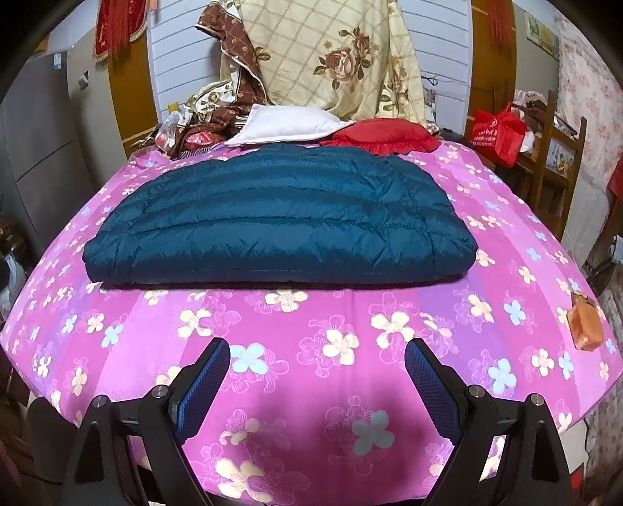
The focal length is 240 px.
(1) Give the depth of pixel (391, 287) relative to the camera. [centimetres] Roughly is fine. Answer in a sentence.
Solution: Pixel (391, 287) sits about 27 centimetres away.
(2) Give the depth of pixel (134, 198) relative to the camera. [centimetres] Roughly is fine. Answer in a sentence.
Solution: Pixel (134, 198) sits about 31 centimetres away.
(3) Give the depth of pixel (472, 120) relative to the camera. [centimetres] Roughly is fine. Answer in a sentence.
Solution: Pixel (472, 120) sits about 92 centimetres away.
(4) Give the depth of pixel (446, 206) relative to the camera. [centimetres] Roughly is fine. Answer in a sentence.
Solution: Pixel (446, 206) sits about 27 centimetres away.
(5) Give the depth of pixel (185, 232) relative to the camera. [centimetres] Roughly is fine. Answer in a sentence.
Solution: Pixel (185, 232) sits about 24 centimetres away.
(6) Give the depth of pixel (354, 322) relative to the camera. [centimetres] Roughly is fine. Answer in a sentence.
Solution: Pixel (354, 322) sits about 24 centimetres away.
